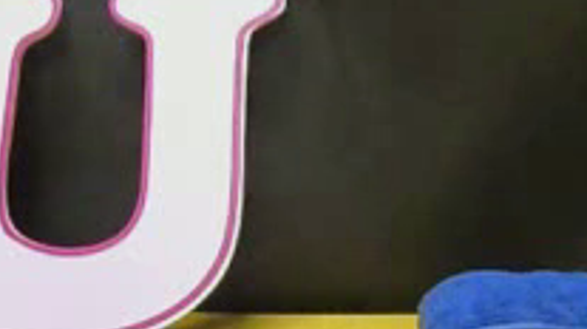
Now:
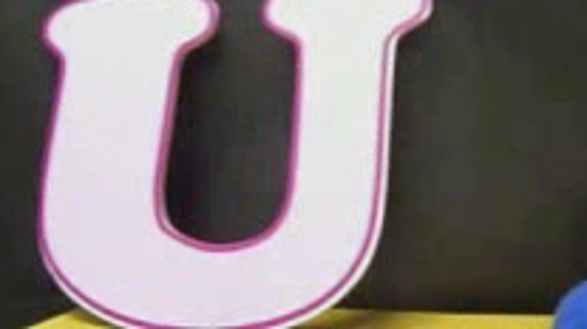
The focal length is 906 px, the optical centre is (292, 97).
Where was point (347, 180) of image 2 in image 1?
[203, 179]
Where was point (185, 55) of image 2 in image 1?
[27, 48]
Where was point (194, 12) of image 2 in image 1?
[37, 4]
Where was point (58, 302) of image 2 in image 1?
out of view
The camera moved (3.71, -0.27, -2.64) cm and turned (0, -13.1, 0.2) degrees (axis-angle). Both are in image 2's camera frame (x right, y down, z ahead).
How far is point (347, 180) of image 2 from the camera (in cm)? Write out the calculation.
Match in image 1: (203, 179)
Lens distortion: too large to triangulate
Estimated depth ≈ 63.7 cm
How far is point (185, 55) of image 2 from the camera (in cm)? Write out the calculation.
Match in image 1: (27, 48)
Lens distortion: too large to triangulate
Estimated depth ≈ 69.2 cm
